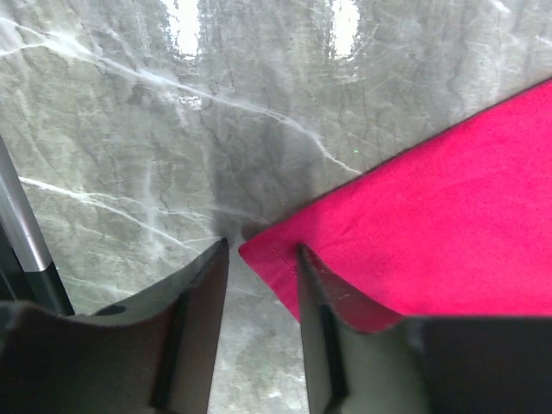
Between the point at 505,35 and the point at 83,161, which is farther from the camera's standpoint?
the point at 83,161

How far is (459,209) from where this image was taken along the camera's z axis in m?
0.14

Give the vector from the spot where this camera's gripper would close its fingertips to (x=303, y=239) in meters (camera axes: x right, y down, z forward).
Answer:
(0.019, -0.004, 0.001)

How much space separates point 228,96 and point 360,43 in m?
0.05

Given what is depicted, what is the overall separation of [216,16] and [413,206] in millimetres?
105

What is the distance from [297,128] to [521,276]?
0.435 ft

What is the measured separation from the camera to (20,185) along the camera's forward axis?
138mm

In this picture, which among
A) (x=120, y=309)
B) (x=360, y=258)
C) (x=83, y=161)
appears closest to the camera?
(x=120, y=309)

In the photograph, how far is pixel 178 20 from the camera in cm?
10.9

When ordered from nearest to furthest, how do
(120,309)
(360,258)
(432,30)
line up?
(120,309), (432,30), (360,258)

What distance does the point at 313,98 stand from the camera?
122mm

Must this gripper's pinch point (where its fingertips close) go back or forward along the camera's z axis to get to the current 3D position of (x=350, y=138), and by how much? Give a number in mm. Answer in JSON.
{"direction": "back", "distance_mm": 20}

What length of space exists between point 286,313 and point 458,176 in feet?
0.34

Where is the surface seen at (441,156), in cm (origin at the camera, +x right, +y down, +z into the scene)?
(6.6, -2.1, 13.2)

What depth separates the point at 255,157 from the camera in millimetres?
133

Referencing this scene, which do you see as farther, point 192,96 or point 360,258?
point 360,258

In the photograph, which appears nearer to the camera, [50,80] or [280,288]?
[50,80]

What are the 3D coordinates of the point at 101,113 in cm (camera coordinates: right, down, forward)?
(-6.4, -3.5, 12.4)

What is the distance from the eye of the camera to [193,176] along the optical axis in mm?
137

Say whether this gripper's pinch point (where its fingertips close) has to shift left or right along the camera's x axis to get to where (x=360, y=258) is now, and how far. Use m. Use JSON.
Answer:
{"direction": "right", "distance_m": 0.046}

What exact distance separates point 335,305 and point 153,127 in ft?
0.30

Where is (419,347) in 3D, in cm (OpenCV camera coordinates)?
(1.4, 1.3, 3.2)

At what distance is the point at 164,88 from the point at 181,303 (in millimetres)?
78

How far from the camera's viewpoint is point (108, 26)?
11.0cm

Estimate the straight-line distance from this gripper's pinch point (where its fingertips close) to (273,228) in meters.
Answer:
0.01

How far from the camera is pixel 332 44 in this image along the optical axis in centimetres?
11.3

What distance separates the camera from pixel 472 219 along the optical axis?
146 millimetres
